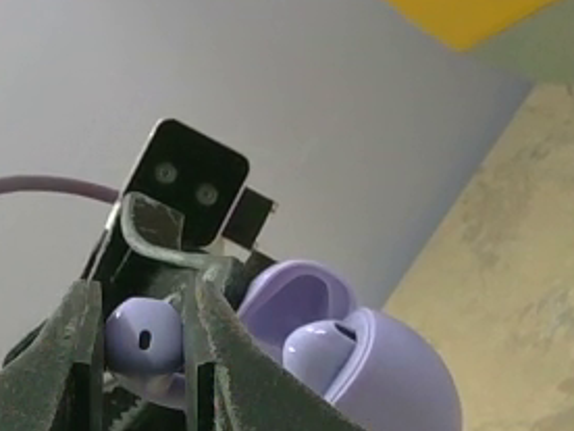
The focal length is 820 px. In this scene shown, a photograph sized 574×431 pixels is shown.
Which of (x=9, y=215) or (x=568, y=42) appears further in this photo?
(x=9, y=215)

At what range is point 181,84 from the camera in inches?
27.84

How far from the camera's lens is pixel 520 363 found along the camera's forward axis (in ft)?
1.688

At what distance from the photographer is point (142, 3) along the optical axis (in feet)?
2.266

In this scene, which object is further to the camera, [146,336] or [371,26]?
[371,26]

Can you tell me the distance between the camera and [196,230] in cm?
31.7

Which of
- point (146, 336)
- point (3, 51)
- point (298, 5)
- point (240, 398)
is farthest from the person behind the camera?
point (298, 5)

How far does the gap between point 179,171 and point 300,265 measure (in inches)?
6.18

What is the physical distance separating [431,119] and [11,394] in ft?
2.268

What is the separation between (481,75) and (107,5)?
1.100 ft

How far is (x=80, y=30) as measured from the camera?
0.684 metres

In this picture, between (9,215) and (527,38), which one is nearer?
(527,38)

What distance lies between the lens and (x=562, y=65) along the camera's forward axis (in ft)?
1.897

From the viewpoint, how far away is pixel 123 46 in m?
0.693

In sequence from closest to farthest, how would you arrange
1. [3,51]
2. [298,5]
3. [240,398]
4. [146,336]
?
1. [240,398]
2. [146,336]
3. [3,51]
4. [298,5]

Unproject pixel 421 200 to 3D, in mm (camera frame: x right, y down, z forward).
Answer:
(117, -13, 763)

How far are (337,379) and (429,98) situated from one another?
622 millimetres

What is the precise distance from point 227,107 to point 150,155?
0.414 metres

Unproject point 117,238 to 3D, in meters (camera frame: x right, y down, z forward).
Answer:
(-0.055, 0.007, 0.262)

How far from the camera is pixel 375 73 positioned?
2.423 ft

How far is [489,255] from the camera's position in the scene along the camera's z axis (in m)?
0.623

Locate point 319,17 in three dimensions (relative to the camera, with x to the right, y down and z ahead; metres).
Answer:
(0.026, -0.171, 0.722)

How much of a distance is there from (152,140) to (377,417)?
18.4 cm
